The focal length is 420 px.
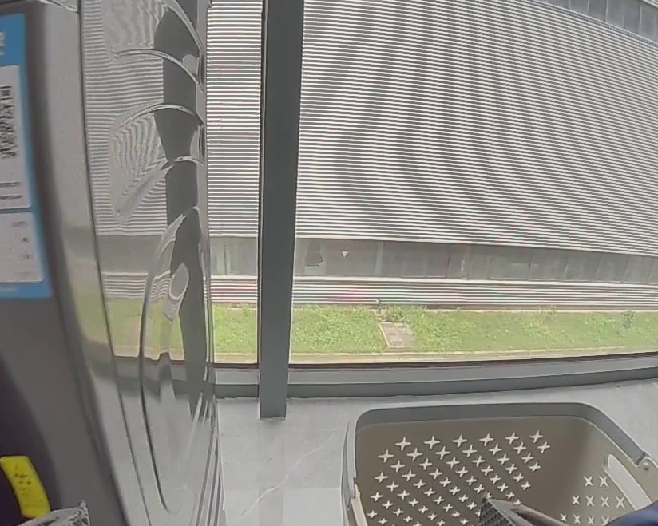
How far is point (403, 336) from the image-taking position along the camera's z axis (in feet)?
3.727

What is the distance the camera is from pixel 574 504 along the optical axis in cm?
51.0

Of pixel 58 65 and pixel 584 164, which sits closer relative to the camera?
pixel 58 65

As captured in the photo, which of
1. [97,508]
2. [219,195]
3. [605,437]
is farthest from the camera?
[219,195]

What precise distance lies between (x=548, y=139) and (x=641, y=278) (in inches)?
24.50

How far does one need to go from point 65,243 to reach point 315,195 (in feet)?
2.758

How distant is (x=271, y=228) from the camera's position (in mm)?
805

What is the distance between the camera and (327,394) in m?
1.053

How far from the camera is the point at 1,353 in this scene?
148mm

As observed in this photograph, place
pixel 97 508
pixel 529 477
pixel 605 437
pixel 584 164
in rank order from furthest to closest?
pixel 584 164, pixel 529 477, pixel 605 437, pixel 97 508

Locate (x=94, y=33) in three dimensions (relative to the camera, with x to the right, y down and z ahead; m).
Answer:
(-0.098, -0.103, 0.152)

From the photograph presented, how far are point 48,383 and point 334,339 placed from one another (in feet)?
3.179

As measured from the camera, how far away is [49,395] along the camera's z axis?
0.522 feet

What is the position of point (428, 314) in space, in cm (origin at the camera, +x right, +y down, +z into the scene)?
(27.2, 13.8, 112.5)

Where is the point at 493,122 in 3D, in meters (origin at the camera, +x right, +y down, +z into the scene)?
(0.402, -0.344, 0.976)

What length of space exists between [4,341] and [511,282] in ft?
3.891

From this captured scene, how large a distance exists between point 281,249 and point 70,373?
26.45 inches

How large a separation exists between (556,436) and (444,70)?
2.579 feet

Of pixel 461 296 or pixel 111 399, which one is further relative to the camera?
pixel 461 296

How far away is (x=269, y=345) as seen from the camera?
0.889m

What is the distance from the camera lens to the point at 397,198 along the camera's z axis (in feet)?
3.287

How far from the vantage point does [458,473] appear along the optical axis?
0.543 meters

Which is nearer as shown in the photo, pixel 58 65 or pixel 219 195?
pixel 58 65
